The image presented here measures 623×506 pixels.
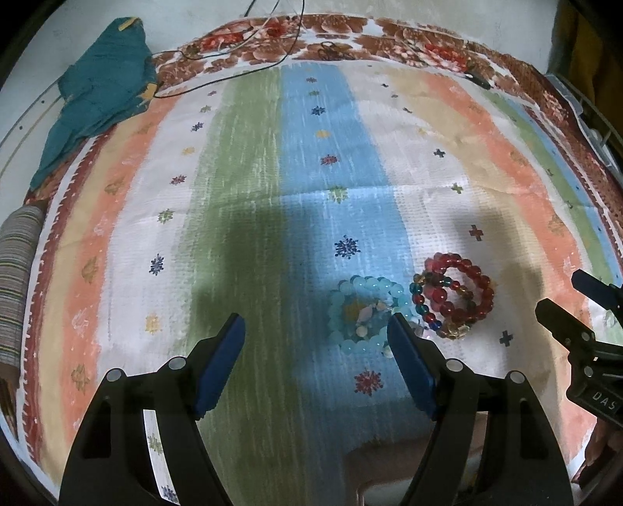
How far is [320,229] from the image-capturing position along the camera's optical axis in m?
0.221

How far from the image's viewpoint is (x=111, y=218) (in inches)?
9.11

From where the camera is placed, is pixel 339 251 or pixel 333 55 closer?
pixel 339 251

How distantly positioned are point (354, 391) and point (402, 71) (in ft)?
1.970

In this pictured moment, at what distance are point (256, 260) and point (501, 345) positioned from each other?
24.7cm

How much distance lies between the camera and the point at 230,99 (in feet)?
1.095

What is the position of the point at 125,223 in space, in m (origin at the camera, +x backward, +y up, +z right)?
(-0.226, 0.041, -0.235)

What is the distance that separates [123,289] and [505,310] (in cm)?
39.1

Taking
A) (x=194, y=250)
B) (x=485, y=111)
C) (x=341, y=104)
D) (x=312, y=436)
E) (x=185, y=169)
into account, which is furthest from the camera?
(x=485, y=111)

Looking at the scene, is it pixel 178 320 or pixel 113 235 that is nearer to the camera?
pixel 178 320

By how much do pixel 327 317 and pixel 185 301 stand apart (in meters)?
0.125

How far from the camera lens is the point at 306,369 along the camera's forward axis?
168 millimetres

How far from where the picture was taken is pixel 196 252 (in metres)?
0.209

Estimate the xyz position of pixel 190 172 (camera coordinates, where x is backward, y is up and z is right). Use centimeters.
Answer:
(-25.8, 10.6, -15.7)

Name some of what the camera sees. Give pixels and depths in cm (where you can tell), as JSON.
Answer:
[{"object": "striped woven cloth", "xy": [249, 202], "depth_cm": 23.5}, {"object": "pale blue beaded bracelet", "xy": [366, 311]}]

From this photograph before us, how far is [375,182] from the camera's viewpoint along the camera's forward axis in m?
0.242

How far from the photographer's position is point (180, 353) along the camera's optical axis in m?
0.167

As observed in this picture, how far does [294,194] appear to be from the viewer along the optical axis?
0.239 metres
